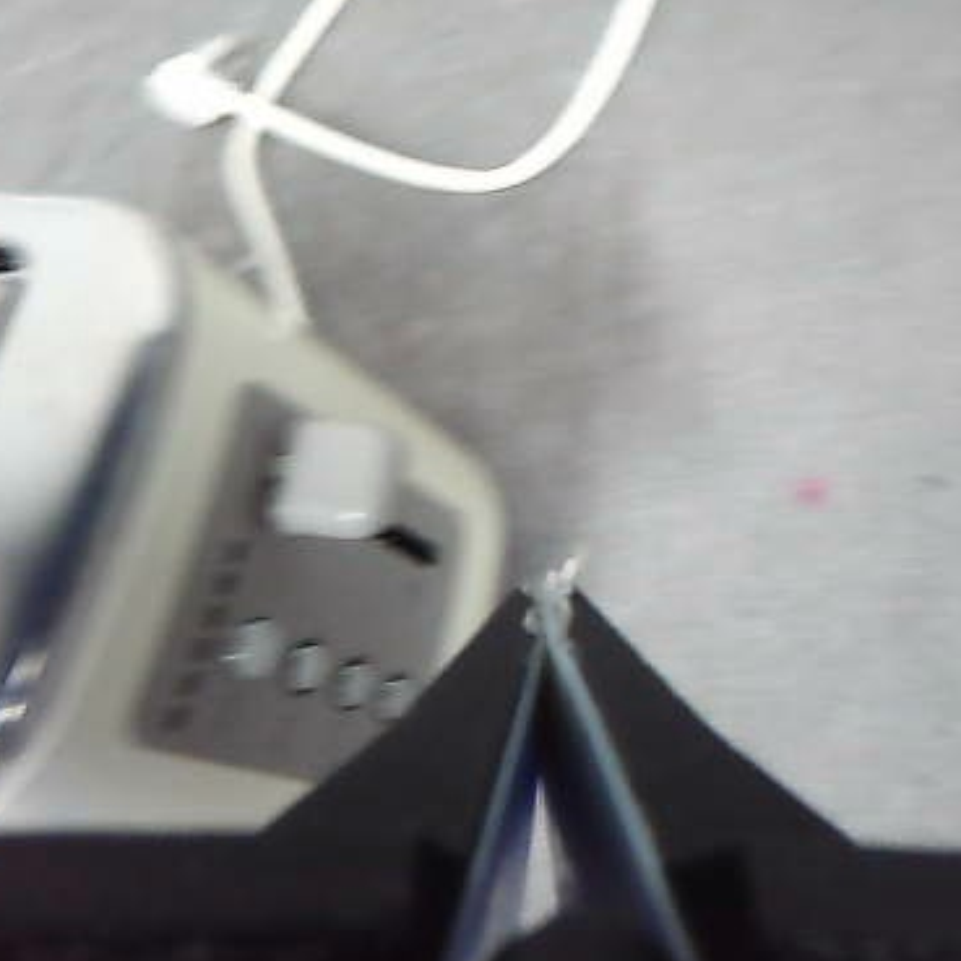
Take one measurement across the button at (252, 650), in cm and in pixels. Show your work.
True size ≈ 1.4 cm
Edges: (240, 675), (268, 619)
Size in the image = sqrt((268 - 240)^2 + (675 - 619)^2) = 63 px
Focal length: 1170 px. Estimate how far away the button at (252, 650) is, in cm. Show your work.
Distance = focal length * true size / size in the image = 1170 * 1.4 / 63 = 26.0 cm
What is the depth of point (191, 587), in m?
0.25
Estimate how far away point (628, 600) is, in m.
0.37
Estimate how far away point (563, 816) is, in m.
0.11
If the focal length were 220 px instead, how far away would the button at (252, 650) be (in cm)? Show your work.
Distance = focal length * true size / size in the image = 220 * 1.4 / 63 = 4.9 cm
